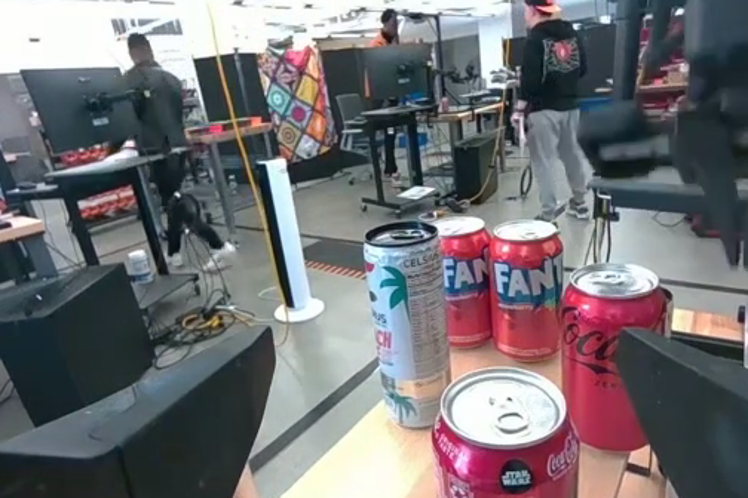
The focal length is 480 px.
side shift to align with the Coca-Cola can @ x=503, y=451	right: 3.0 cm
